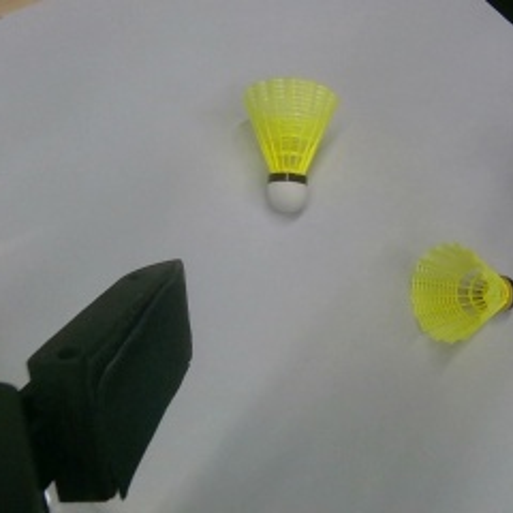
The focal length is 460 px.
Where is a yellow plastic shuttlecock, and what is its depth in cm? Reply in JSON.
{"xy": [462, 293], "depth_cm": 33.3}
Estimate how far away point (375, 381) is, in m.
0.294
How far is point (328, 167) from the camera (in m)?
0.345
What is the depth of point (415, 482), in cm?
27.9
